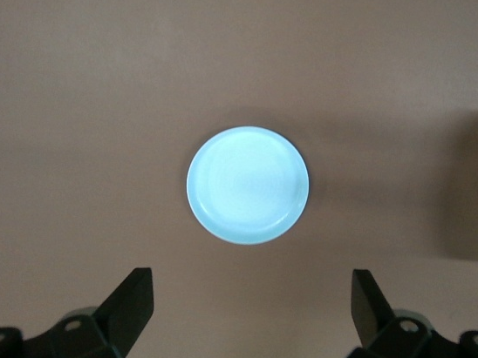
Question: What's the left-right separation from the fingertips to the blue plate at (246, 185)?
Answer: left: 3 cm

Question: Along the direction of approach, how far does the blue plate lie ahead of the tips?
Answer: around 37 cm

